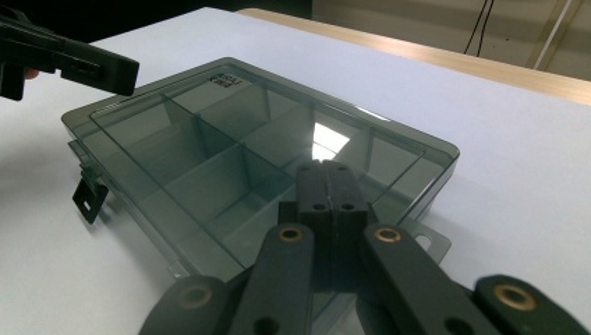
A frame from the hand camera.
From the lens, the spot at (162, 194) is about 14.9 centimetres away.
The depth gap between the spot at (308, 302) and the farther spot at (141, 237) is 12.8 centimetres.
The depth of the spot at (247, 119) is 20.8 centimetres.
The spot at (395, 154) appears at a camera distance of 16.7 centimetres.
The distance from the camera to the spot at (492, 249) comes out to 16.0 centimetres.
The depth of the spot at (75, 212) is 19.6 centimetres.
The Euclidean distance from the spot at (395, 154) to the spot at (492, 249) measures 7.2 centimetres.
